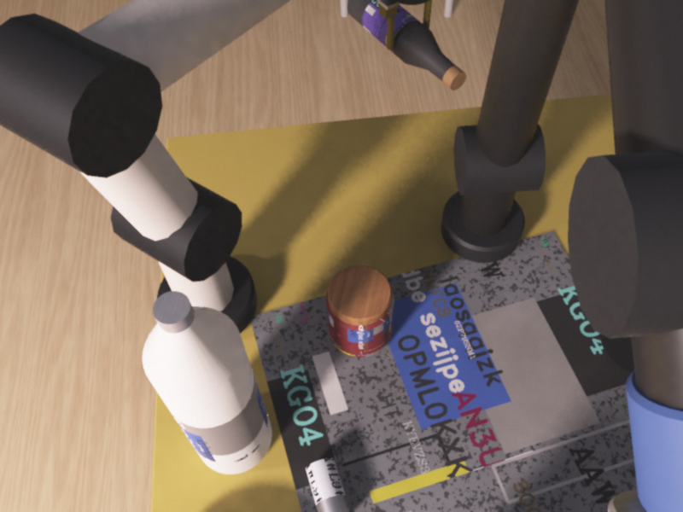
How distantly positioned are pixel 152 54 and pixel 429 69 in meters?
0.56

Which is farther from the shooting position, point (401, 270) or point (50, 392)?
point (50, 392)

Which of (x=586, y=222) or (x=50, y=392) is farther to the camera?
(x=50, y=392)

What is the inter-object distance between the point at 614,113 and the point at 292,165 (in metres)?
0.73

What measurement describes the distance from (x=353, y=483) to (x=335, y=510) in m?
0.05

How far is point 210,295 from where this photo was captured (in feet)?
2.71

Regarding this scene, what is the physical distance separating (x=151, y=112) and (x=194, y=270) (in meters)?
0.21

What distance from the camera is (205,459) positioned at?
76.6 cm

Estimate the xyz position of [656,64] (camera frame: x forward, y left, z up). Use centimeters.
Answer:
(31.4, -14.1, 8.6)

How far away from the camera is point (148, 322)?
6.258 feet

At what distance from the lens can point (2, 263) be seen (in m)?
2.03

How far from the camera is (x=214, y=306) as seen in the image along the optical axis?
0.85m

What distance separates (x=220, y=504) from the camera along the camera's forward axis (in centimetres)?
77.2

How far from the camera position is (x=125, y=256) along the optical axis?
2029 millimetres

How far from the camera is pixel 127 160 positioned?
556 mm

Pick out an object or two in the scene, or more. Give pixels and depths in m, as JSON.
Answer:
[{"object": "bottle", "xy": [408, 41], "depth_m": 1.020}, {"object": "jar", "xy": [359, 311], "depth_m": 0.787}]

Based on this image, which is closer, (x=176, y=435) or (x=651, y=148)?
(x=651, y=148)

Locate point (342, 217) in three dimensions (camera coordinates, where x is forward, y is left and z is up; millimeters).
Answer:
(981, -2, 55)
